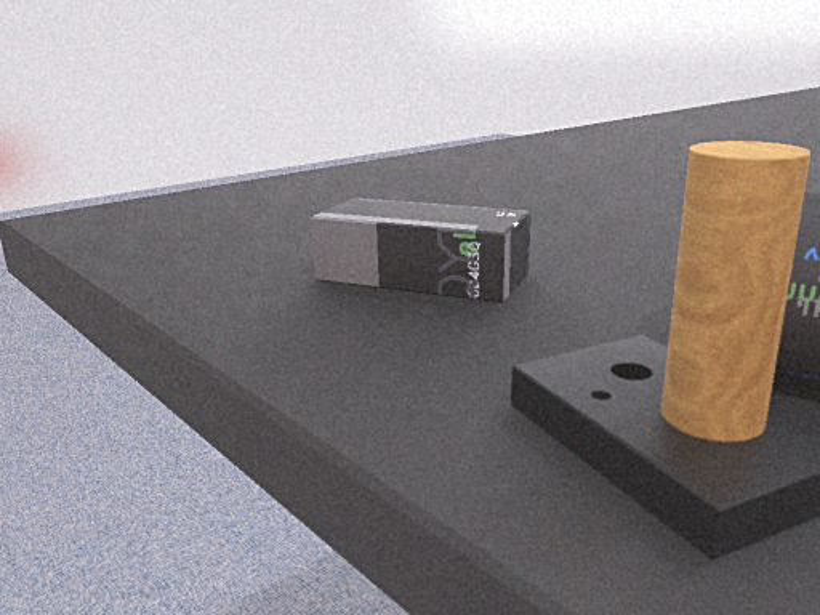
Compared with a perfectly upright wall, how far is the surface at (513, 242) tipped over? about 0°
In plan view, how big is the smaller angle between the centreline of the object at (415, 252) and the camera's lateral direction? about 23°
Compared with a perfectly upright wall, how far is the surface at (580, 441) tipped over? about 0°
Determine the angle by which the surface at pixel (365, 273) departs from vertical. about 0°
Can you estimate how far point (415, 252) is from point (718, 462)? about 0.144 m
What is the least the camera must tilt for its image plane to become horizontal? about 69°
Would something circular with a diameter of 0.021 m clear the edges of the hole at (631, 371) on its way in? no
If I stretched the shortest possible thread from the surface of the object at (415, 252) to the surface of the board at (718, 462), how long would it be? about 0.063 m
